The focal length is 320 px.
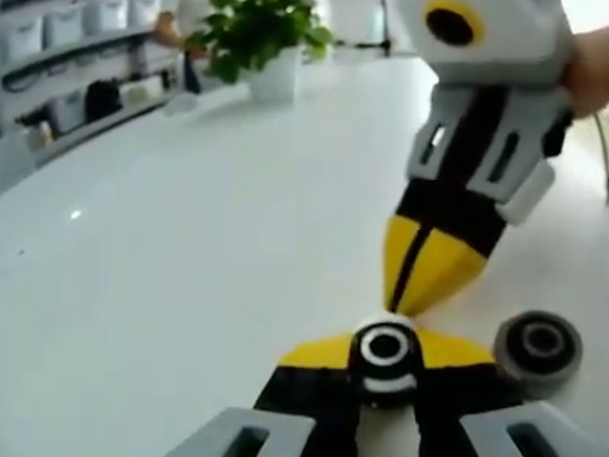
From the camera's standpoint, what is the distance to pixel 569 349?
3.57 inches

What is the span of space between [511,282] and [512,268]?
13 millimetres

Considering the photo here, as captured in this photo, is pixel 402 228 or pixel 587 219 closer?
pixel 402 228

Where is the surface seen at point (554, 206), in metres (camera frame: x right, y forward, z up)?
(0.205, 0.203, 0.013)

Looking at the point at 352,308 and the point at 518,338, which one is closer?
the point at 518,338

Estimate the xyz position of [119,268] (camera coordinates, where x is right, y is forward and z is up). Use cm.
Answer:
(-15.8, 23.4, -3.8)

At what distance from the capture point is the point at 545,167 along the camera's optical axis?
0.327 ft

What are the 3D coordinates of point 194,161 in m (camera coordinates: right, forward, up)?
(-0.162, 0.431, 0.090)

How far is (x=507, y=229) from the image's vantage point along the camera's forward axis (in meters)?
0.20

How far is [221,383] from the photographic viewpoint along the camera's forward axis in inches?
5.54

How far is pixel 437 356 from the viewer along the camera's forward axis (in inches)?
3.48

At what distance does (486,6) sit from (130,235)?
32.3cm

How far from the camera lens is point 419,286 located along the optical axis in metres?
0.13

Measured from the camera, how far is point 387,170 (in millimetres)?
309

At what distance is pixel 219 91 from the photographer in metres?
1.15

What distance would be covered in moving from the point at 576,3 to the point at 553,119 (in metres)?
5.31

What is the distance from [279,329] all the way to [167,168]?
34.9 cm

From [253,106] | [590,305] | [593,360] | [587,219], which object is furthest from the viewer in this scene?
[253,106]

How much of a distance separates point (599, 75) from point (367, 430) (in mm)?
229

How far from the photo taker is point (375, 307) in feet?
0.55

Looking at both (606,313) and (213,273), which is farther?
(213,273)

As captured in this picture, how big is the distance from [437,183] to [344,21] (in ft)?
17.24

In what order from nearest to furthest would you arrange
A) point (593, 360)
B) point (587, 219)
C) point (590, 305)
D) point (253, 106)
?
point (593, 360) → point (590, 305) → point (587, 219) → point (253, 106)
